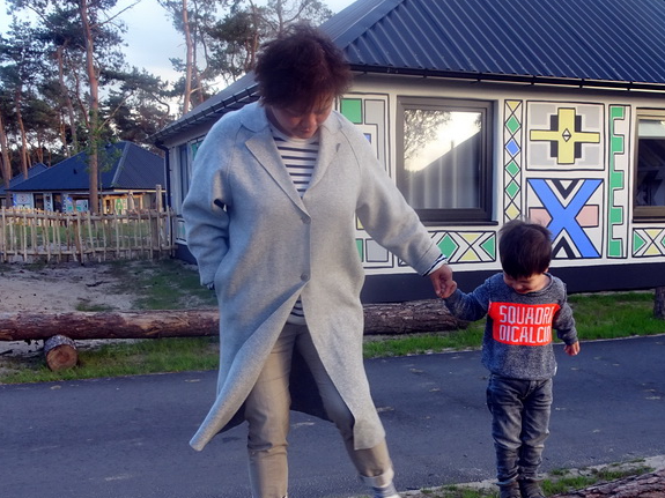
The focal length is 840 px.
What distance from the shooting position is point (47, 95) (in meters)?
56.1

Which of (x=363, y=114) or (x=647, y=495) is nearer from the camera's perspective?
(x=647, y=495)

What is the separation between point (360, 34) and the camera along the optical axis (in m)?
12.9

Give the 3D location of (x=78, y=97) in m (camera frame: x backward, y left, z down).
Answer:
(-54.34, 15.63, -9.24)

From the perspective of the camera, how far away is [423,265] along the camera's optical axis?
3578 mm

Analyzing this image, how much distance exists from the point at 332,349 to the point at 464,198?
1080cm

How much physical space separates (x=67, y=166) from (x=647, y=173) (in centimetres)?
4113

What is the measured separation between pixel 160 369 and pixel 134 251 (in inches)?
550

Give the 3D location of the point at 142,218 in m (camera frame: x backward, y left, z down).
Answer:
(-23.00, 5.03, -0.76)

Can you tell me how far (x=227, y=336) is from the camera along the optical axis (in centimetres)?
319

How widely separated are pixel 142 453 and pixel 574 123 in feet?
33.2

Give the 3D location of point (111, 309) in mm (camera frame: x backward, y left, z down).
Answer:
(-14246, 3658, 1018)

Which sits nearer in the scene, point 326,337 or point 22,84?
point 326,337

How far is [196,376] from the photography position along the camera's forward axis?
29.9 ft

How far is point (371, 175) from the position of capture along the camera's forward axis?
3.42 metres

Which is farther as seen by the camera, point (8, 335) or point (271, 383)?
point (8, 335)

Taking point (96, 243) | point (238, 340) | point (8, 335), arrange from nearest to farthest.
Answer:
1. point (238, 340)
2. point (8, 335)
3. point (96, 243)

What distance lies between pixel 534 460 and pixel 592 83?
11.0 metres

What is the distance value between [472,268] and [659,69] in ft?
15.7

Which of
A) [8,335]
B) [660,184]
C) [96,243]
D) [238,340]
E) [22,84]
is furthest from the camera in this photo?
[22,84]

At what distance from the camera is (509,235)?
3.54 meters

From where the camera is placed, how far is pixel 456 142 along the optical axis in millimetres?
13506

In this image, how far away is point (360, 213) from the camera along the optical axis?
349 cm
